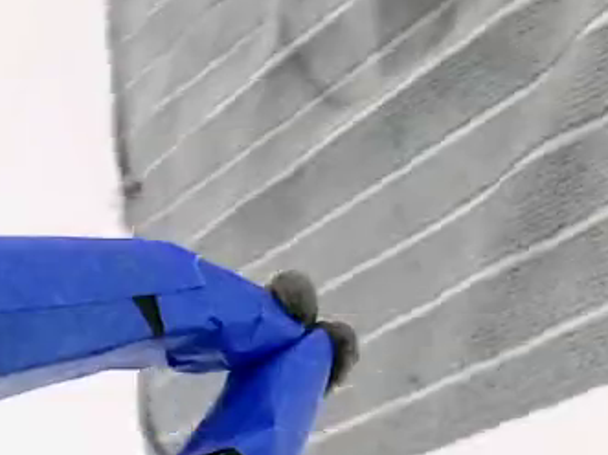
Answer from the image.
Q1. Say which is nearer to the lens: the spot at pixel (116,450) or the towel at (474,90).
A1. towel at (474,90)

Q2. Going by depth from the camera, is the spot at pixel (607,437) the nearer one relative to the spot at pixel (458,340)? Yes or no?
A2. Yes

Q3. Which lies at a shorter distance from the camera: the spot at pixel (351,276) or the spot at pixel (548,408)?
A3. spot at pixel (548,408)

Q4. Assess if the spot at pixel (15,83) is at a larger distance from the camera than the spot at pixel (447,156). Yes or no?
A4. Yes

